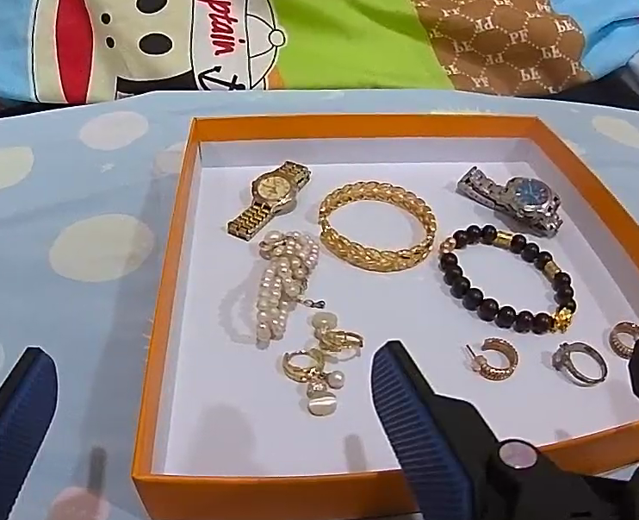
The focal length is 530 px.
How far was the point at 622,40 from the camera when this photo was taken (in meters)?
0.424

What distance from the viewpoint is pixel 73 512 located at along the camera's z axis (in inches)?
5.43

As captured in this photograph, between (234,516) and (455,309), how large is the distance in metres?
0.125

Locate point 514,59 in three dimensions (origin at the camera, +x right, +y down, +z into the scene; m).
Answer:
(0.184, -0.173, 0.435)

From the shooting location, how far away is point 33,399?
0.290 ft

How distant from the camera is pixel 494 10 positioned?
418 mm

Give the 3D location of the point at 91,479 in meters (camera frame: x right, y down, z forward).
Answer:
(-0.069, 0.072, 0.148)

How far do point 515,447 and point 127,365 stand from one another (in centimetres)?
14.6

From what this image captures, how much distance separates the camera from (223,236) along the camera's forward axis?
0.801 feet

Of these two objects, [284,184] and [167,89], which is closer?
[284,184]

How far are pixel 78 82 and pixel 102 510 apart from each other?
35.8 cm

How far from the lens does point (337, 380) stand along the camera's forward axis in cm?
18.7

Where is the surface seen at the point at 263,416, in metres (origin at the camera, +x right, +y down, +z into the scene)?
(-0.017, 0.053, 0.174)

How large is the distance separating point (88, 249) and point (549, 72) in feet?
1.345

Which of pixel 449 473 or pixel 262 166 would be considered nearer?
pixel 449 473

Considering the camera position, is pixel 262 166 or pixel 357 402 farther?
pixel 262 166

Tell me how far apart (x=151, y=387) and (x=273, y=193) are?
0.443 feet

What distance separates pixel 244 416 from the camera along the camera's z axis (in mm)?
174

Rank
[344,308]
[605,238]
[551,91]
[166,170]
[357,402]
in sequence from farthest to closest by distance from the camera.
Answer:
[551,91], [166,170], [605,238], [344,308], [357,402]

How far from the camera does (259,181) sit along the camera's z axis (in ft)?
0.873

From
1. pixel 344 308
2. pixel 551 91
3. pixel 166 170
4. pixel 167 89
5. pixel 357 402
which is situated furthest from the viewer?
pixel 551 91

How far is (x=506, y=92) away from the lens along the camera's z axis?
0.451 m

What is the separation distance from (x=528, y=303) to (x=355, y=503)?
0.419 ft
